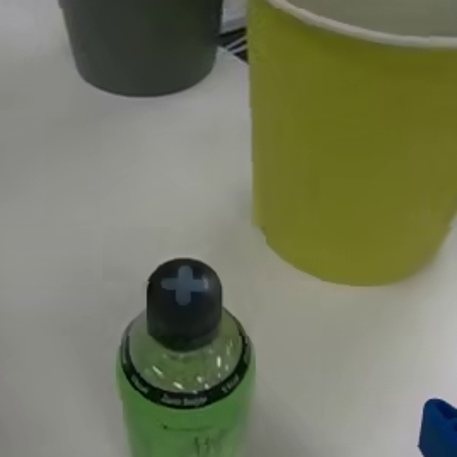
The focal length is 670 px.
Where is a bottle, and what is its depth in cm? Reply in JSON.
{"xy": [186, 433], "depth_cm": 28.5}
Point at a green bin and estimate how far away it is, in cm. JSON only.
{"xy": [399, 87], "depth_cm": 36.3}
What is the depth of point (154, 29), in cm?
62.7
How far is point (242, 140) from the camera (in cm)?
63.9
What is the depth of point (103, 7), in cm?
61.4
